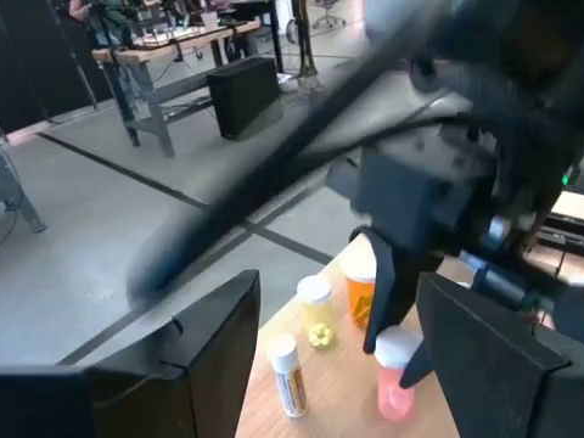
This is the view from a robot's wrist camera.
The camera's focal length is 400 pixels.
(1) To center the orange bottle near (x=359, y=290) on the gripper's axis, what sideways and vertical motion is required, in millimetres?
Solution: You'd move 30 mm right and 109 mm down.
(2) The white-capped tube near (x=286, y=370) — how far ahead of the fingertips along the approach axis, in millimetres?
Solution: 113 mm ahead.
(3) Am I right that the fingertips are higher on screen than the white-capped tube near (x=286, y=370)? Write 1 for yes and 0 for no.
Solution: 1.
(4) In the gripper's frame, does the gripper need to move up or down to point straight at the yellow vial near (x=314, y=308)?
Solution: The gripper should go down.
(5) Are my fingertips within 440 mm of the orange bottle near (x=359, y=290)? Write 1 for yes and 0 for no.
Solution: 1
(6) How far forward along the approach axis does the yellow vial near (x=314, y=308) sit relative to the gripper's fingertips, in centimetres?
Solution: Roughly 17.5 cm ahead of the tips.
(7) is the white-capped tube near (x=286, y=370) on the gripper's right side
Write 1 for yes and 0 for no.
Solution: 0
